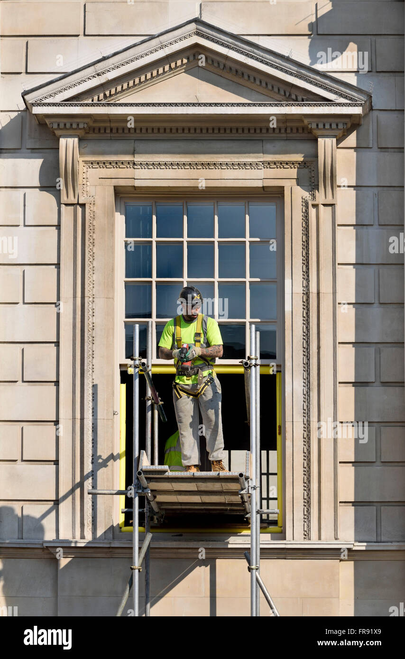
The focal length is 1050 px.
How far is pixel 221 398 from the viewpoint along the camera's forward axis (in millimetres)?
14414

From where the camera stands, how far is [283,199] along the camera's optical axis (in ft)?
51.0

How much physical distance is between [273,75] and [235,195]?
1.81m

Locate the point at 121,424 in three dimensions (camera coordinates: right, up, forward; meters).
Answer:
(-1.18, -1.38, 15.24)

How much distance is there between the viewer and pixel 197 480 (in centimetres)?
1328

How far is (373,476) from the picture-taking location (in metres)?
14.9

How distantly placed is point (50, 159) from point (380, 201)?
4.92 m

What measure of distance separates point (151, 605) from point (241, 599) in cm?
125

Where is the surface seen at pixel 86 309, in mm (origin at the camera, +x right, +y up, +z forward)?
(-1671, 290, 15078)

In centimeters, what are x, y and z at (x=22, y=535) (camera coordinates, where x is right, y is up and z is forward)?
(-256, -293, 1483)

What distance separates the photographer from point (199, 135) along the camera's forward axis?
15453mm

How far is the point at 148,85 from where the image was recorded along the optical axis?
15430 mm

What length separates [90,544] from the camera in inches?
574

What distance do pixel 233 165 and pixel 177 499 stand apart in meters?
4.96

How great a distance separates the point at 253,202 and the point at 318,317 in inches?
80.5

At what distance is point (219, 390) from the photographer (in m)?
14.1

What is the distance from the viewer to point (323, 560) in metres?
14.6
